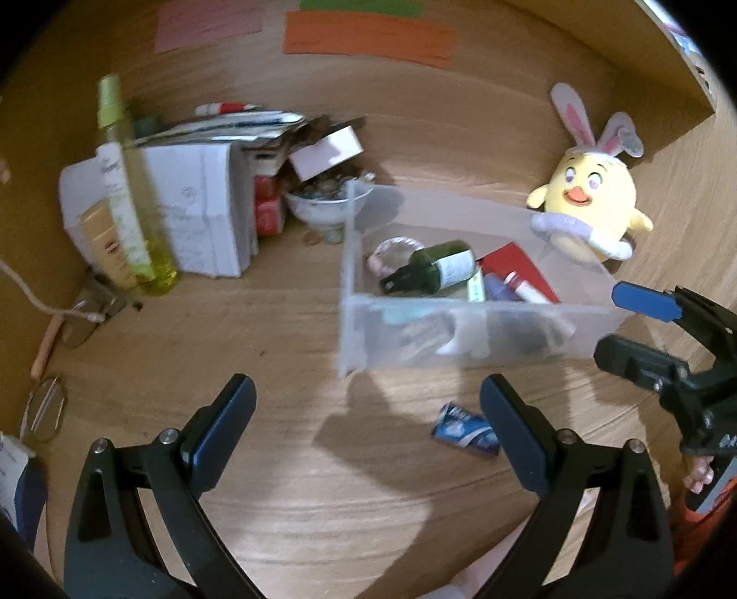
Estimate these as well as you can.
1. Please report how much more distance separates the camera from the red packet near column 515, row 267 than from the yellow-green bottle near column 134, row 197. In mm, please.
98mm
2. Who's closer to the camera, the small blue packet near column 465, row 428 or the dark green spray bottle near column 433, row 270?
The small blue packet
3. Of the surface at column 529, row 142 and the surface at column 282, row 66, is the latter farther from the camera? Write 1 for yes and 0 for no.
0
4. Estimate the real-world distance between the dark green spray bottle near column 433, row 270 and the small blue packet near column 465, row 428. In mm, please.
128mm
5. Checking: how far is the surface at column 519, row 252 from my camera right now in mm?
275mm
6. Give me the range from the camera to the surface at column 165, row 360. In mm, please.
181mm
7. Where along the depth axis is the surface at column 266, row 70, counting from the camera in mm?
240mm
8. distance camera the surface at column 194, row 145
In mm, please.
164mm
